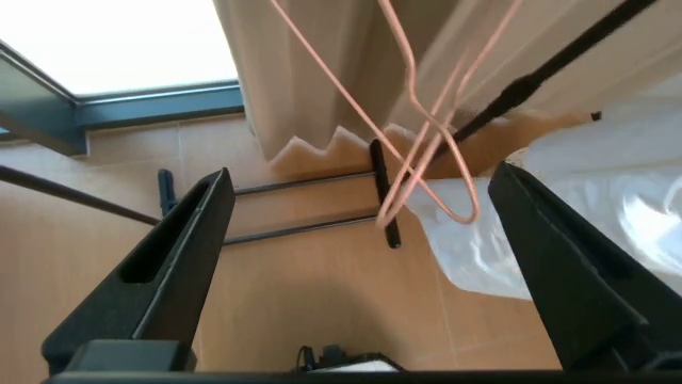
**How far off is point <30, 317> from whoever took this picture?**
106.7cm

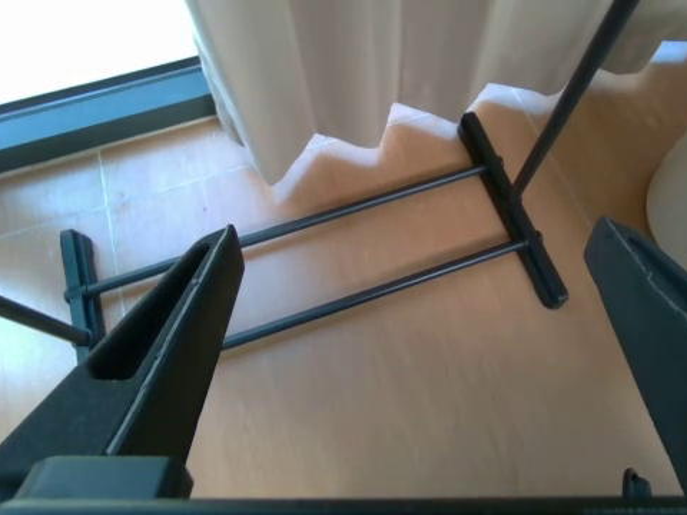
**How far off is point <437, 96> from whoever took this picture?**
86.6cm

